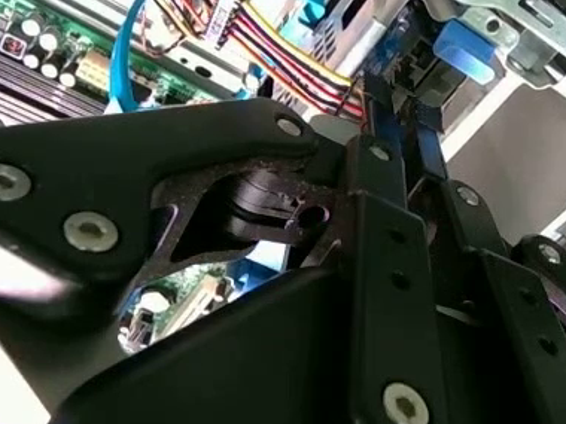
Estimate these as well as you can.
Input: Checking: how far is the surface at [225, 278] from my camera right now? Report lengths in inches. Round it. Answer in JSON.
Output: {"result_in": 16}
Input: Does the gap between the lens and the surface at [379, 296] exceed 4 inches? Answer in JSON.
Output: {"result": false}
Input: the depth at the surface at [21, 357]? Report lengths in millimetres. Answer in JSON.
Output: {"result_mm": 70}
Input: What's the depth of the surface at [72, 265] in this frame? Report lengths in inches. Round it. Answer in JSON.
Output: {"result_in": 3}
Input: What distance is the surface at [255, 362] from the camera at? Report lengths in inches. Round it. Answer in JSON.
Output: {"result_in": 3}
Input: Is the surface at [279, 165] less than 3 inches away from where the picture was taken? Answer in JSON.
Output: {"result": false}
